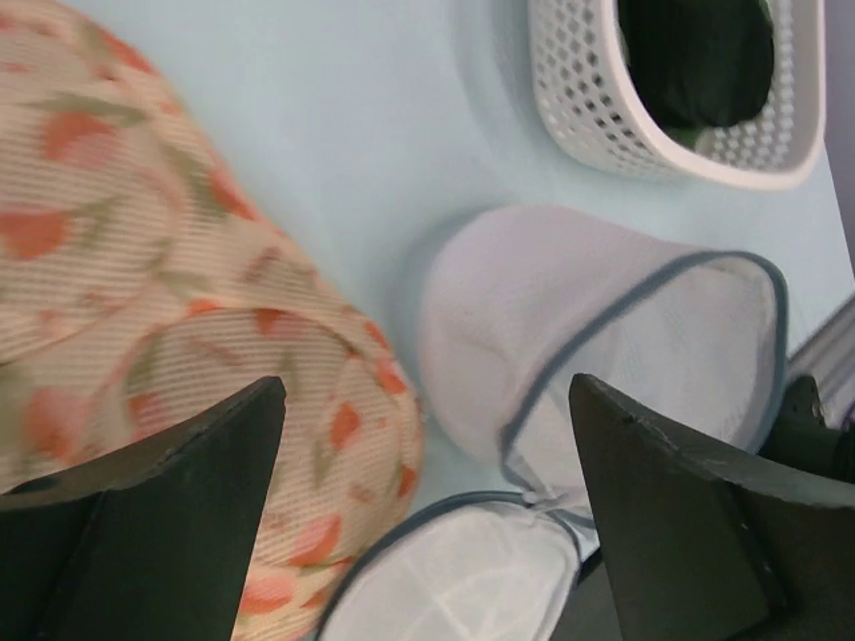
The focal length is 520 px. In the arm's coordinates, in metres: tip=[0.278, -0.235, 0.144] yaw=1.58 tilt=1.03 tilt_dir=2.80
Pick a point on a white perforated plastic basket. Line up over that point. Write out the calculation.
White perforated plastic basket: at (592, 110)
Where the gripper would land: (320, 375)
Gap right in the picture ≈ 0.156 m
Gap up in the picture ≈ 0.151 m
Picture right, in the arm's axes = (cos(yaw), sin(yaw)) = (cos(1.58), sin(1.58)) = (-0.009, 1.000)
Picture up, in the arm's axes = (-sin(yaw), cos(yaw)) = (-1.000, -0.009)
Move = gap right * picture right + gap up * picture up = 0.156 * (-0.009, 1.000) + 0.151 * (-1.000, -0.009) = (-0.152, 0.155) m
New position = tip + move = (0.278, -0.235) + (-0.152, 0.155) = (0.126, -0.080) m
Distance to move = sqrt((-0.152)^2 + 0.155^2) = 0.217 m
Lined up already (within 0.02 m)? 0.217 >= 0.02, so no
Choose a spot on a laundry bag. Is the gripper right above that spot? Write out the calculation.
Laundry bag: at (152, 294)
Where the gripper would land: (320, 375)
Gap right in the picture ≈ -0.067 m
Gap up in the picture ≈ 0.033 m
Picture right, in the arm's axes = (cos(yaw), sin(yaw)) = (cos(1.58), sin(1.58)) = (-0.009, 1.000)
Picture up, in the arm's axes = (-sin(yaw), cos(yaw)) = (-1.000, -0.009)
Move = gap right * picture right + gap up * picture up = -0.067 * (-0.009, 1.000) + 0.033 * (-1.000, -0.009) = (-0.032, -0.067) m
New position = tip + move = (0.278, -0.235) + (-0.032, -0.067) = (0.246, -0.302) m
Distance to move = sqrt((-0.032)^2 + (-0.067)^2) = 0.074 m
Lined up (within 0.02 m)? 0.074 >= 0.02, so no
